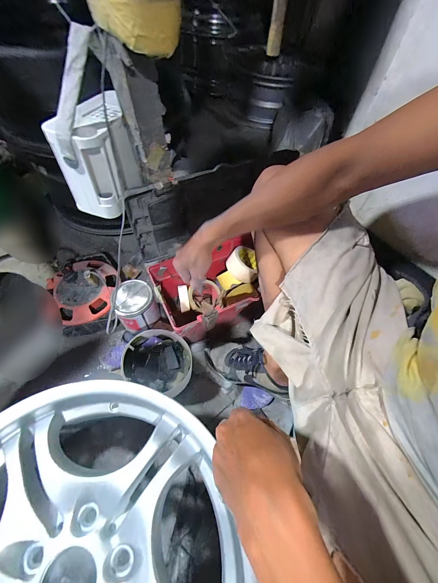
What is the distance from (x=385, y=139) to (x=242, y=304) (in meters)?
0.401

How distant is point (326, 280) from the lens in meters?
0.391

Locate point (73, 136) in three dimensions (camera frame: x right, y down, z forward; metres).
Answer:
(-0.232, -0.248, 0.390)

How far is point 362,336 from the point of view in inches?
12.67

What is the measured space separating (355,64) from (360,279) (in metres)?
1.065

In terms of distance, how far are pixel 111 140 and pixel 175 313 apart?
1.406 ft

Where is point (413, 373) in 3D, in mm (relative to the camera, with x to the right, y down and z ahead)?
(200, 85, 253)

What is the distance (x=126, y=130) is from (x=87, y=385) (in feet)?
1.471

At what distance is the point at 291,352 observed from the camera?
41.8cm

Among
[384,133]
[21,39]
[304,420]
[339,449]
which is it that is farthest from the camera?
[21,39]

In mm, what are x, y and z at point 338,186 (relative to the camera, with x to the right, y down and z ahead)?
(156, -138, 321)

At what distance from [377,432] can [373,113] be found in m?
0.456

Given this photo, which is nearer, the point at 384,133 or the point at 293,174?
the point at 384,133

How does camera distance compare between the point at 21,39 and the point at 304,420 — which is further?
the point at 21,39

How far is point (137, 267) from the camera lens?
800 millimetres

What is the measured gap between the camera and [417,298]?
0.345m

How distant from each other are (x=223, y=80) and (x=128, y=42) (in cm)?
94.1

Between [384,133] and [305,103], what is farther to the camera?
[305,103]

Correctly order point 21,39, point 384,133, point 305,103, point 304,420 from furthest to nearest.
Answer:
point 305,103, point 21,39, point 304,420, point 384,133

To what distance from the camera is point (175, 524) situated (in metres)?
0.465

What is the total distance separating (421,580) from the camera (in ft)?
0.677

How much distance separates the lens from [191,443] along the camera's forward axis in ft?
1.232

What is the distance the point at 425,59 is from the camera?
12.08 inches
